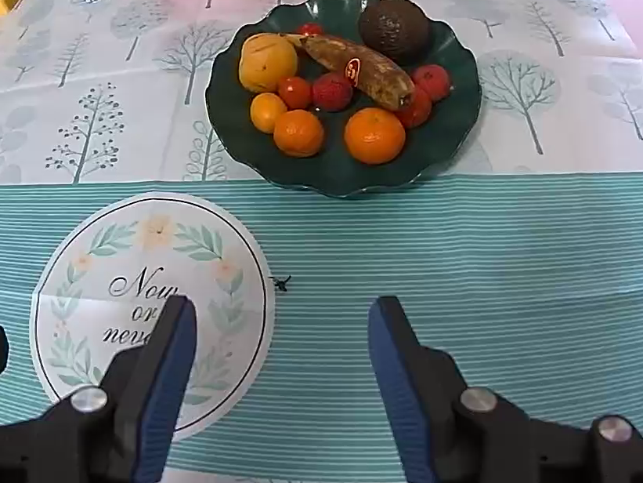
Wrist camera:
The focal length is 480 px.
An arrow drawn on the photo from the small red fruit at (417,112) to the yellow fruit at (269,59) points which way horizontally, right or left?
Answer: Left.
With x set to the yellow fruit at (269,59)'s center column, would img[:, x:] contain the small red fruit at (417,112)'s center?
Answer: Yes.
